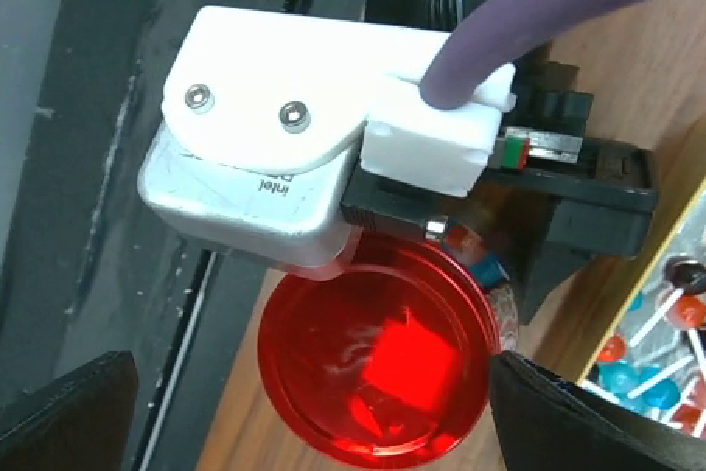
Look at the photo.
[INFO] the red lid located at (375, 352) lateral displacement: Right by 1.7 cm
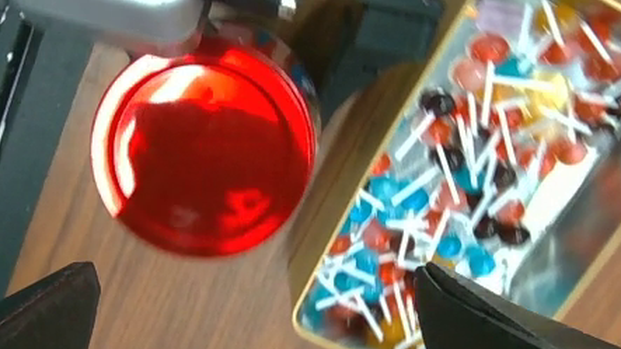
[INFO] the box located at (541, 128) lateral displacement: Right by 14.0 cm
